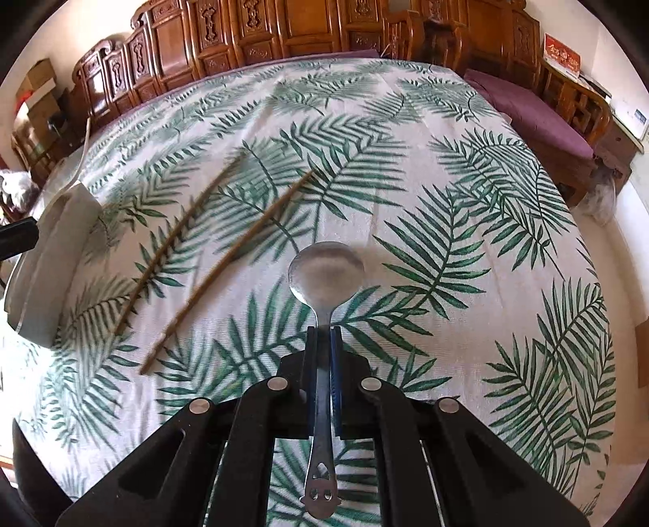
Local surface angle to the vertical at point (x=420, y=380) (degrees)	90
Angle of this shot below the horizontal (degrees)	60
